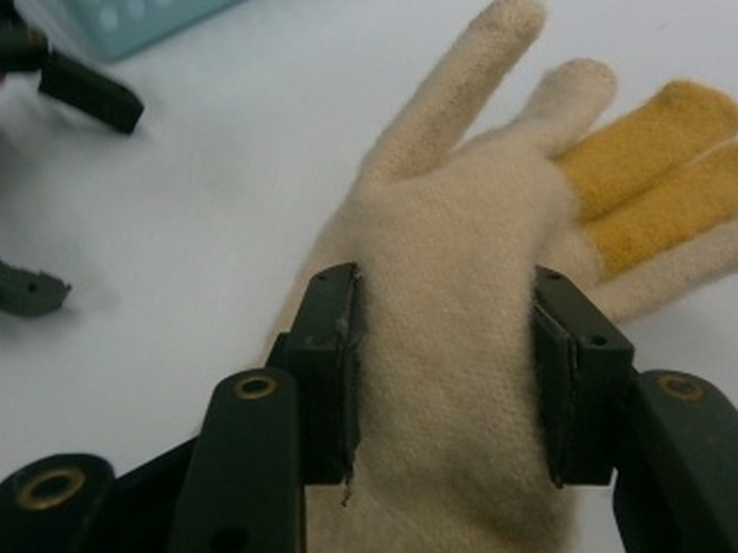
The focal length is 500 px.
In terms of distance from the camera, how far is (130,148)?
0.24 m

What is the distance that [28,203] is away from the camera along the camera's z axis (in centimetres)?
22.4

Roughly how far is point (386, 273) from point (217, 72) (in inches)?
8.25

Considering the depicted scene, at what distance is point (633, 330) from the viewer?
168 mm

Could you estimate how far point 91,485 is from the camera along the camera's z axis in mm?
57

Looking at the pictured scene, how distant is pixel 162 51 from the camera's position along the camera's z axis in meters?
0.27

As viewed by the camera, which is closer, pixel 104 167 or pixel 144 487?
pixel 144 487

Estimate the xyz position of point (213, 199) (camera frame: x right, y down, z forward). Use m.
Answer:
(-0.067, -0.033, 0.219)

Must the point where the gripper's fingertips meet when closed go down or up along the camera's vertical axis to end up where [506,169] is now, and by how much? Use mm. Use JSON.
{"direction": "up", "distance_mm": 32}

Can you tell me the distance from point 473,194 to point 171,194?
16.2cm

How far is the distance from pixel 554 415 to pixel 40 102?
0.933ft

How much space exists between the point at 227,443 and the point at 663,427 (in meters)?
0.05

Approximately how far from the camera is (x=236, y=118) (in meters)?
0.24

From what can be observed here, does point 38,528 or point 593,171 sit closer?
point 38,528

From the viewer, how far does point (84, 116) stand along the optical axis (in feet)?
0.82

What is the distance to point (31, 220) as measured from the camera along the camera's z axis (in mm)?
220

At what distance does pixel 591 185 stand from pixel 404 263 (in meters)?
0.06

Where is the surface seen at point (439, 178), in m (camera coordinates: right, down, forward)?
(0.015, -0.021, 0.108)

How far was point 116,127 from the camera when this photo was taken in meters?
0.24

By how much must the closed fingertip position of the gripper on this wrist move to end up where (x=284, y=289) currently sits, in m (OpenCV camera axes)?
(-0.046, -0.004, 0.081)

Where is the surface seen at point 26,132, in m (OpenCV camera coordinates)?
(-0.164, -0.069, 0.246)

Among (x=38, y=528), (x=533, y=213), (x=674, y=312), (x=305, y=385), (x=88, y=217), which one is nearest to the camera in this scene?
(x=38, y=528)

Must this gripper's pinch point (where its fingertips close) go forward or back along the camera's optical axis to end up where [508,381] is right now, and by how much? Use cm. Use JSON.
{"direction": "back", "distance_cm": 2.7}

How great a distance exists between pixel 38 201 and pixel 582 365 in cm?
23.7

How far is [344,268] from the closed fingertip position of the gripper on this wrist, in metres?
0.02

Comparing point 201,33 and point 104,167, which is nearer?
point 104,167

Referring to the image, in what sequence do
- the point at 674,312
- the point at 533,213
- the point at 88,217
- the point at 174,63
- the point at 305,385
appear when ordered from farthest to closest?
the point at 174,63, the point at 88,217, the point at 674,312, the point at 533,213, the point at 305,385
